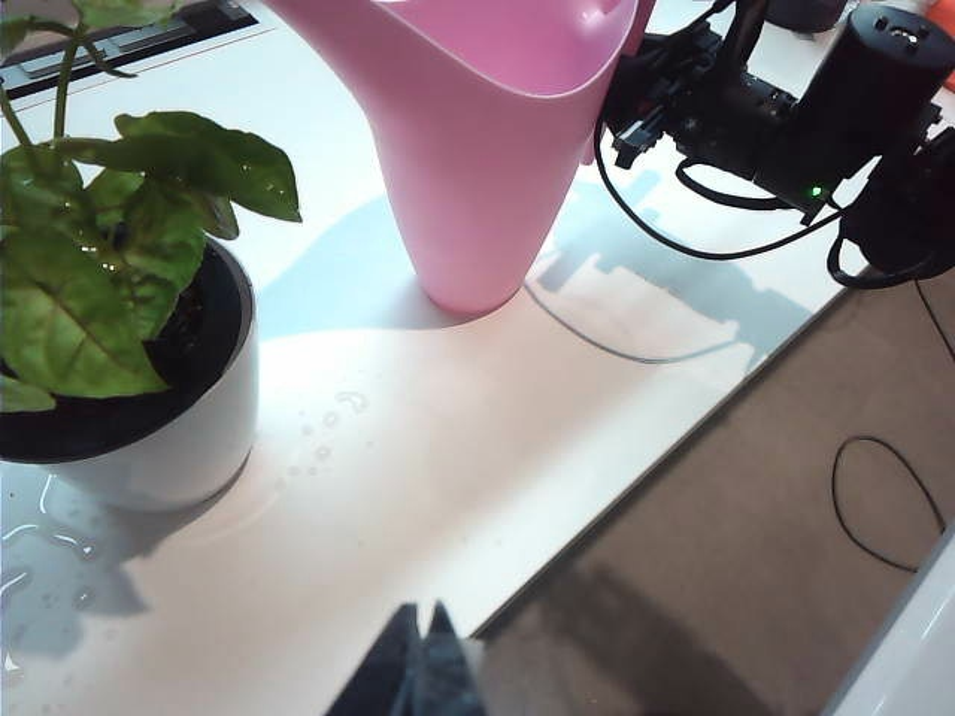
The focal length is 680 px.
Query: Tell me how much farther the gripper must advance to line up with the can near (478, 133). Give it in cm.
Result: ~27.3 cm.
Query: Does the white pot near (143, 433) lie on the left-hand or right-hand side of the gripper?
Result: Left.
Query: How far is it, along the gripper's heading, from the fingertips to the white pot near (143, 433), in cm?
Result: ~16.4 cm.
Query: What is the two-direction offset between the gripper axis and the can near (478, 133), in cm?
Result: Right by 0.1 cm, up by 1.7 cm.
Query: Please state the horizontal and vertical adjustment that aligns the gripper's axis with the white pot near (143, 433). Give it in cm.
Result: Left by 13.5 cm, down by 8.3 cm.
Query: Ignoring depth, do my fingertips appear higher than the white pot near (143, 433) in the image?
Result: No.
